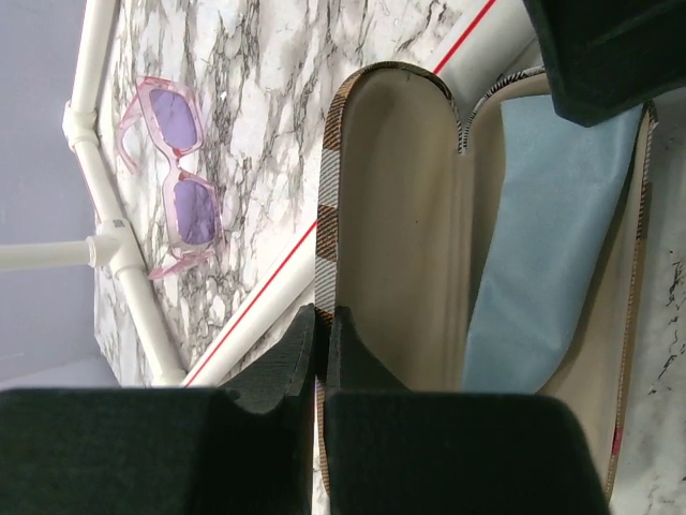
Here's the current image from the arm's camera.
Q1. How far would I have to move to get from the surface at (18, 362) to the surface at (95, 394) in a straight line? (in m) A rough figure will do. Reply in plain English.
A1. The distance separating the surface at (18, 362) and the surface at (95, 394) is roughly 0.79 m.

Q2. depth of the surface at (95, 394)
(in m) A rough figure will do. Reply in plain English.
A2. The distance from the camera to the surface at (95, 394) is 0.03 m.

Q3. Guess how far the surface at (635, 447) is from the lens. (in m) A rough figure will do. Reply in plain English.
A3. In this image, the depth of the surface at (635, 447) is roughly 0.15 m.

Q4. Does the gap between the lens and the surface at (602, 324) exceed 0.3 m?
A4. no

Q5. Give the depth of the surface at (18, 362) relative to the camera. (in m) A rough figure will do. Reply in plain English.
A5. The distance between the lens and the surface at (18, 362) is 0.64 m.

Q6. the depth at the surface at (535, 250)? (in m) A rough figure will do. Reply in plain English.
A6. The surface at (535, 250) lies at roughly 0.14 m from the camera.

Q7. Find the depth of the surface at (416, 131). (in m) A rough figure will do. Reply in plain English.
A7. The distance between the lens and the surface at (416, 131) is 0.15 m.

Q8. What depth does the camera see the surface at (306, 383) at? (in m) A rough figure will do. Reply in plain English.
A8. The estimated depth of the surface at (306, 383) from the camera is 0.08 m.

